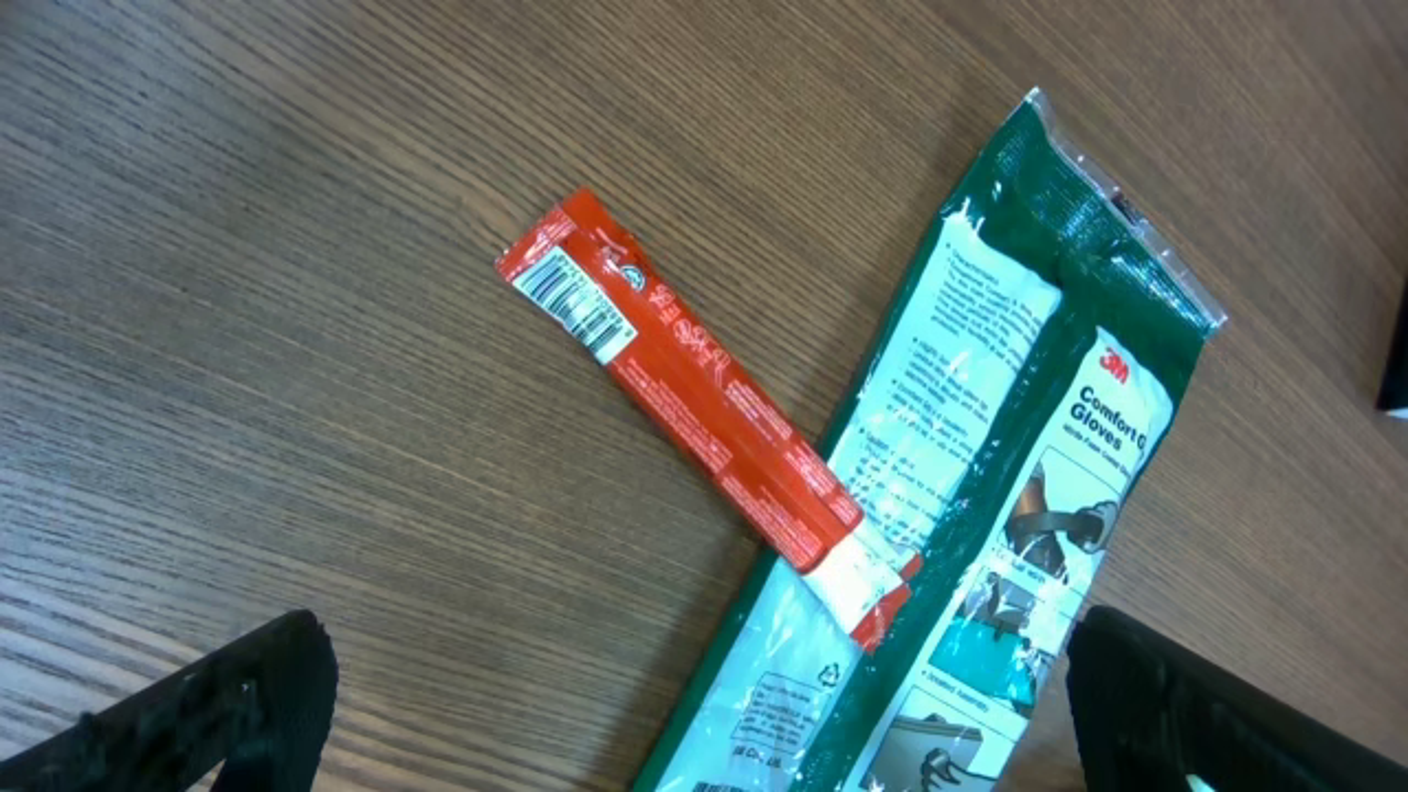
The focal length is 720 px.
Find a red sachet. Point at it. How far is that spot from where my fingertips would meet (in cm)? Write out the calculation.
Where the fingertips would meet: pixel (699, 650), depth ≈ 9.5 cm
Red sachet: pixel (705, 408), depth ≈ 20.1 cm
Ahead = object depth - fingertip depth = 20.1 - 9.5 = 10.6 cm
Right of the fingertips ≈ 0.0 cm
Down from the fingertips ≈ -3.1 cm
Total distance = sqrt(ahead^2 + right^2 + down^2) = sqrt(10.6^2 + 0.0^2 + (-3.1)^2) = 11.0 cm
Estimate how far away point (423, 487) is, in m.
0.19
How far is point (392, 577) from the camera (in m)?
0.19
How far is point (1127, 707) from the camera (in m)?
0.07
